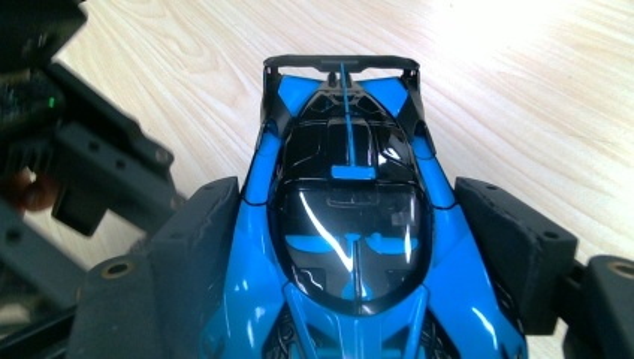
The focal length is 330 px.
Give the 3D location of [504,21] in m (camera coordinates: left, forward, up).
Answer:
(-0.170, 0.291, 0.142)

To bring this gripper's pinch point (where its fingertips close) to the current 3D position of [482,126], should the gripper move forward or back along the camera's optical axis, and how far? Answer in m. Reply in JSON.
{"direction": "forward", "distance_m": 0.123}

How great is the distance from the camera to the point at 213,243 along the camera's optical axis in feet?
0.242

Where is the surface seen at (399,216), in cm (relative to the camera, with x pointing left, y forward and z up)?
(-2.0, 7.7, -0.9)

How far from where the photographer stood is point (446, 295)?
0.231 feet

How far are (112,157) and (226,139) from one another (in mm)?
144

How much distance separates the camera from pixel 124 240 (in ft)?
0.727

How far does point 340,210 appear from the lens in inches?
3.05

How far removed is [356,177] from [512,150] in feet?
0.626

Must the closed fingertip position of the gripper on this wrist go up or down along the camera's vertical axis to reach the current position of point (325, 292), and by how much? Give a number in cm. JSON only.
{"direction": "down", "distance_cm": 1.8}

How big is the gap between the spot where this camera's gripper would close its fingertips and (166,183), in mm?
71

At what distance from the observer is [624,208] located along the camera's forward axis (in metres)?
0.194

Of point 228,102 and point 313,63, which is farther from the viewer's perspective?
point 228,102

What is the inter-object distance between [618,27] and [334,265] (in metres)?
0.349

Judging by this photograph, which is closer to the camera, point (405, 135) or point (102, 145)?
point (405, 135)

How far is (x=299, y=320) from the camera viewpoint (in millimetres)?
67

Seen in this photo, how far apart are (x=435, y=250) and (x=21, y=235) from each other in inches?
4.11

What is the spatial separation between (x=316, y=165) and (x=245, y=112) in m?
0.202

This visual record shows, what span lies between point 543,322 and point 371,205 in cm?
4.4

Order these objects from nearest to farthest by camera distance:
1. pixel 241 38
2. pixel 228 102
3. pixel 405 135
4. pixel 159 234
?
1. pixel 159 234
2. pixel 405 135
3. pixel 228 102
4. pixel 241 38

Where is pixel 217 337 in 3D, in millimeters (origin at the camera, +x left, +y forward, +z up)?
(21, 68, -33)

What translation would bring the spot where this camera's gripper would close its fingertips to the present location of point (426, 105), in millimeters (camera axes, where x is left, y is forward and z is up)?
(-77, 139, 64)

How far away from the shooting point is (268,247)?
0.076 m

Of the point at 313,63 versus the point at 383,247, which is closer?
the point at 383,247

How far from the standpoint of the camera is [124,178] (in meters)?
0.114

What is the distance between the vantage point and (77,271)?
8.6 cm

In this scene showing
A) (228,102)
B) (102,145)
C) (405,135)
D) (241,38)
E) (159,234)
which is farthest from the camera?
(241,38)
